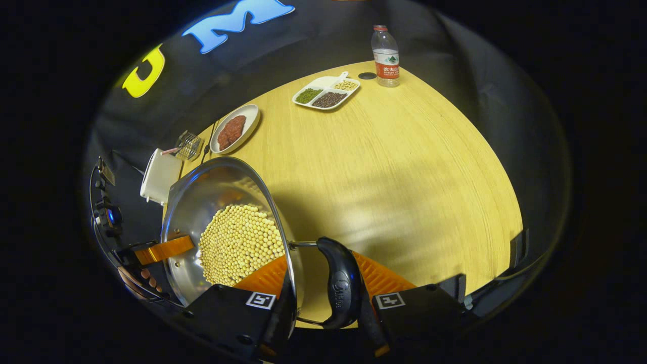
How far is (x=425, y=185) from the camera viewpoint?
0.221m

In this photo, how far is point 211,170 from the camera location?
0.560 ft

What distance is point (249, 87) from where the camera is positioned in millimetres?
470

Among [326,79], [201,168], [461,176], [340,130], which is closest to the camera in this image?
[201,168]

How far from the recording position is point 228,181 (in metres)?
0.181

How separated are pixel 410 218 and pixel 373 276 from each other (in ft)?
0.502

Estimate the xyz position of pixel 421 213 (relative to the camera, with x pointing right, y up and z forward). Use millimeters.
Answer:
(143, -46, 207)

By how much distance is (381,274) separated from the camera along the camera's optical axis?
0.297 feet

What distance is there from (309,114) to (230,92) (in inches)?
16.08

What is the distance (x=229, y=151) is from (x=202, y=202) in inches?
9.79

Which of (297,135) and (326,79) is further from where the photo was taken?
(326,79)

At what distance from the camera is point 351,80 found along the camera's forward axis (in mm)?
363

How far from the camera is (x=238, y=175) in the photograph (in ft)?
0.538

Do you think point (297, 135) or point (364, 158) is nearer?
point (364, 158)

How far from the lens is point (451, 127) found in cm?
24.0

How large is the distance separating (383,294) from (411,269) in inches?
6.25

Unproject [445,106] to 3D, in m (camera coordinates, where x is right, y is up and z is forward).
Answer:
(0.289, 0.214, 0.262)

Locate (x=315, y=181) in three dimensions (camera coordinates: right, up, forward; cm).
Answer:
(-1.6, 0.9, 28.5)

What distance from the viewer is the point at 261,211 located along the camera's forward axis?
0.192 meters

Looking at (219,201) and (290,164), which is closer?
(219,201)

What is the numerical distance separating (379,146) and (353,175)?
81mm

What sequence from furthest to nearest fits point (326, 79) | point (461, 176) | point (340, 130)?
1. point (326, 79)
2. point (340, 130)
3. point (461, 176)

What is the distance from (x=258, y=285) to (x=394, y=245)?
19.0 cm
